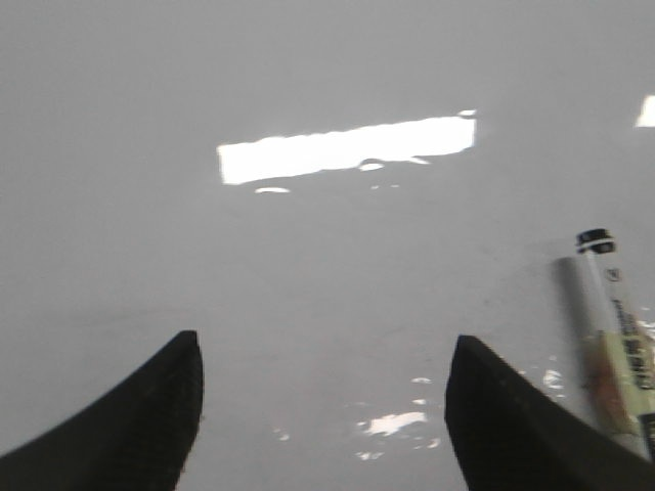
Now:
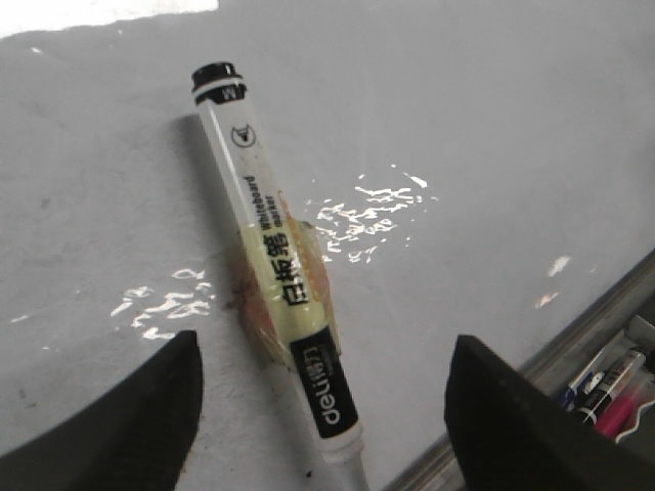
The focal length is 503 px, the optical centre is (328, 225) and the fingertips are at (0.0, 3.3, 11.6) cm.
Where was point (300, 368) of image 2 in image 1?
[646, 434]
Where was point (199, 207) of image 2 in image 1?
[567, 316]
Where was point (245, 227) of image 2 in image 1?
[608, 333]
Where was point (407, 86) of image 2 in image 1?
out of view
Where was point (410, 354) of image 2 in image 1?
out of view
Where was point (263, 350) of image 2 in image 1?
[609, 422]
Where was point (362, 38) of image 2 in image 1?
out of view
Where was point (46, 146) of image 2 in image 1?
[488, 270]
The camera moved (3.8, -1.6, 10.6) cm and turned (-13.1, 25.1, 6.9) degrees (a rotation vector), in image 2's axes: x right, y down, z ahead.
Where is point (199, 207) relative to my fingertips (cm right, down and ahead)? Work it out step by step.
Match in image 1: (567, 316)
Lens distortion: small
With the camera's turn undone = (567, 316) rotated by (13.1, -25.1, -6.9) degrees = (331, 182)
Parallax in x = 331 - 199 = 132 px
Pixels from centre = 331 - 328 = 3 px
Depth = (focal length * move right - pixels from centre * move ahead) / parallax = (503 * 3.8 - 3 * 10.6) / 132 = (1911.4 - 31.8) / 132 = 1879.6 / 132 = 14.2 cm
Right of the camera = (x - centre x) * depth / focal length = (199 - 328) * 14.2 / 503 = -3.6 cm
Down from the camera = (y - centre y) * depth / focal length = (207 - 225) * 14.2 / 503 = -0.5 cm
From the fingertips = (right, down, depth) - fingertips = (-3.6, -0.5, 14.2) - (0.0, 3.3, 11.6) = (-3.6, -3.8, 2.6) cm
Would the fingertips close on that exact spot? no
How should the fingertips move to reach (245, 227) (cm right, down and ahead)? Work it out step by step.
Match in image 1: (608, 333)
Lens distortion: small
With the camera's turn undone = (608, 333) rotated by (13.1, -25.1, -6.9) degrees = (363, 192)
Parallax in x = 363 - 245 = 118 px
Pixels from centre = 363 - 328 = 35 px
Depth = (focal length * move right - pixels from centre * move ahead) / parallax = (503 * 3.8 - 35 * 10.6) / 118 = (1911.4 - 371) / 118 = 1540.4 / 118 = 13.1 cm
Right of the camera = (x - centre x) * depth / focal length = (245 - 328) * 13.1 / 503 = -2.2 cm
Down from the camera = (y - centre y) * depth / focal length = (227 - 225) * 13.1 / 503 = 0.1 cm
From the fingertips = (right, down, depth) - fingertips = (-2.2, 0.1, 13.1) - (0.0, 3.3, 11.6) = (-2.2, -3.2, 1.5) cm
Would the fingertips close on that exact spot? no
